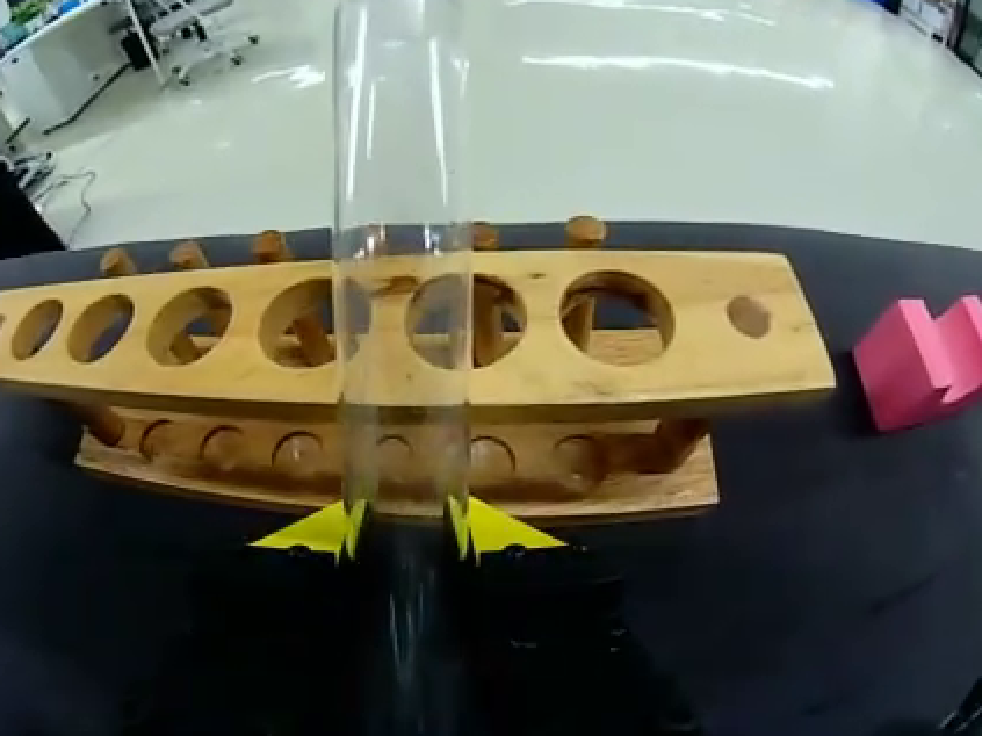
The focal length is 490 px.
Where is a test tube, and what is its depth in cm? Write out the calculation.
Location: (402, 247)
Edge pixels: (340, 407), (465, 407)
Apparent span = 465 − 340 = 125 px
Real span ≈ 2.2 cm
Depth = focal length × real span ÷ apparent span = 490 × 2.2 ÷ 125 = 8.6 cm
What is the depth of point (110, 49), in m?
2.739
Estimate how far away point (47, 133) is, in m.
2.560
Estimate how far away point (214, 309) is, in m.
0.108
